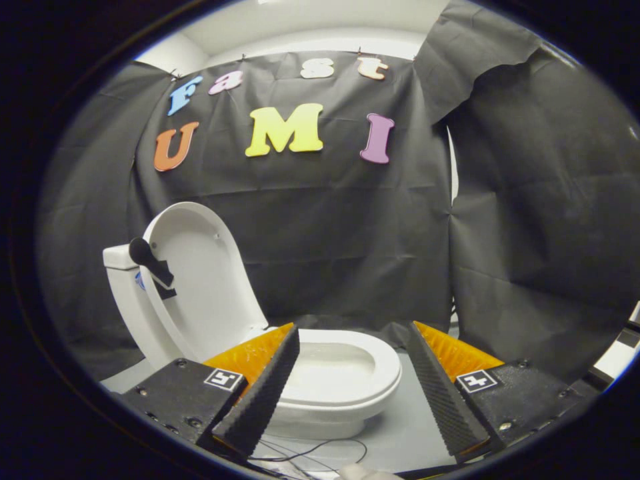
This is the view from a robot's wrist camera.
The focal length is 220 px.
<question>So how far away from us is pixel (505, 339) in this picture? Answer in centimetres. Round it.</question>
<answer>43 centimetres.</answer>
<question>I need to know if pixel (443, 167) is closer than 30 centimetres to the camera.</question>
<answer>No.</answer>
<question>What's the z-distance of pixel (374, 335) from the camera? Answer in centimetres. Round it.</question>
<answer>111 centimetres.</answer>
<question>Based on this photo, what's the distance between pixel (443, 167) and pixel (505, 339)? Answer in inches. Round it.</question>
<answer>35 inches.</answer>
